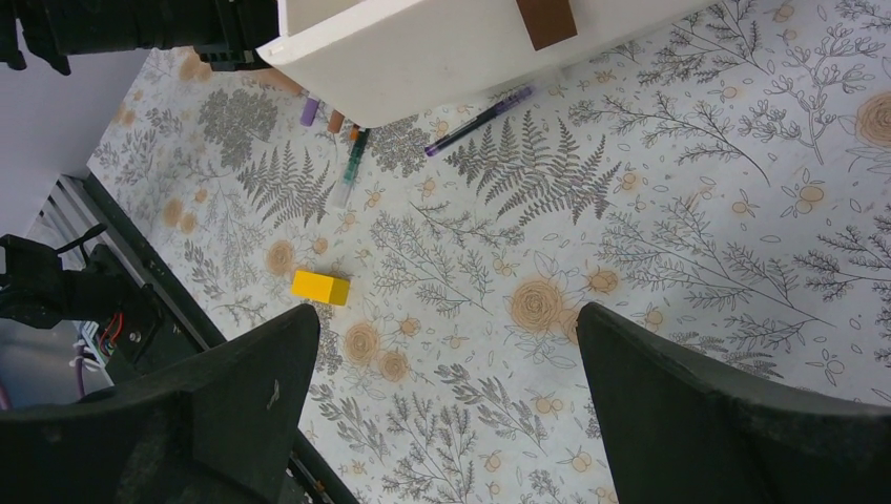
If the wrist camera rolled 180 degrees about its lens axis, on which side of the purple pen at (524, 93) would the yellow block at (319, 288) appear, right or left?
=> right
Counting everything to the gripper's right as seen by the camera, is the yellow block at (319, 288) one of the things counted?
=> no
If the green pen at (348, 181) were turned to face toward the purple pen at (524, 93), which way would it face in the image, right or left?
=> right
